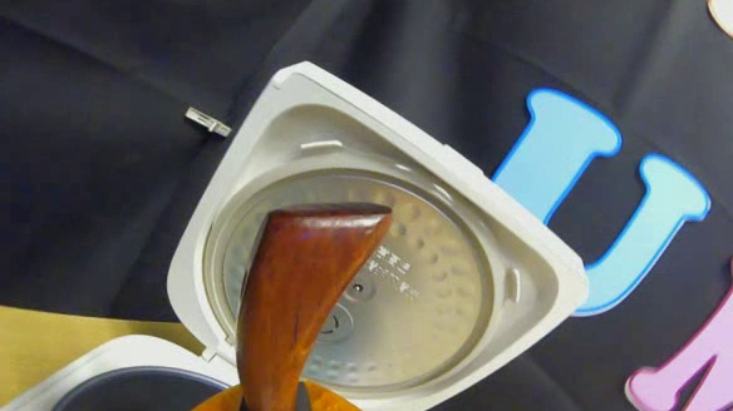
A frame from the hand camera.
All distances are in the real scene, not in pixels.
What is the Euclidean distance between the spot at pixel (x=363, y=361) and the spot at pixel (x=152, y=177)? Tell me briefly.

roughly 76.8 cm

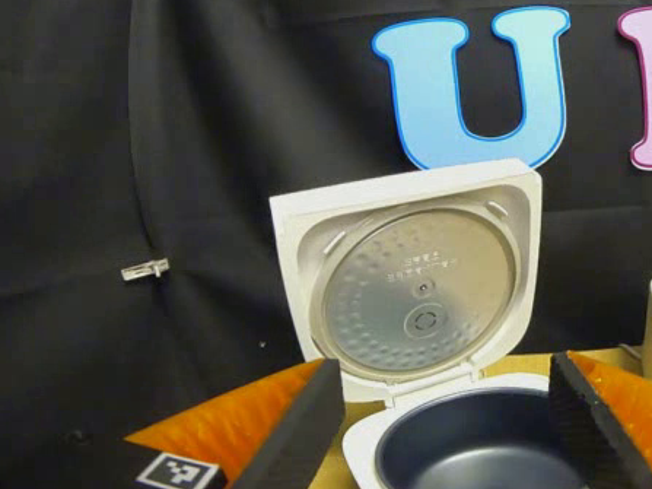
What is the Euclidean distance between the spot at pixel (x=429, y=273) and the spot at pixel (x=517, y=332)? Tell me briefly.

roughly 14.2 cm

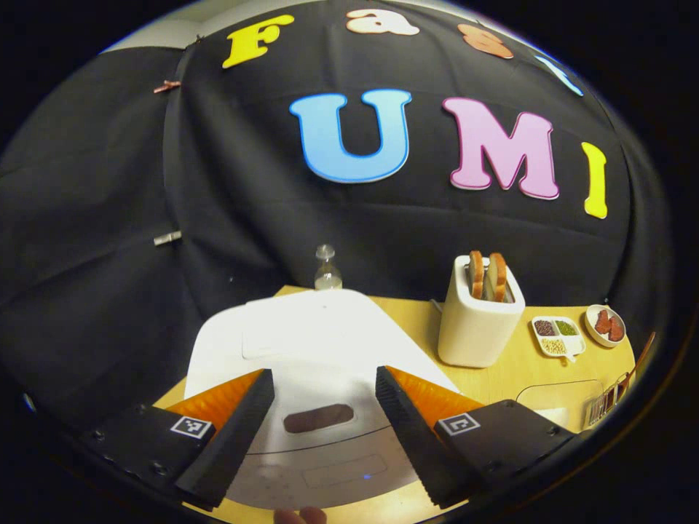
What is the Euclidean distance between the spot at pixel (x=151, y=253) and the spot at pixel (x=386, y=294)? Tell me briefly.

roughly 81.6 cm

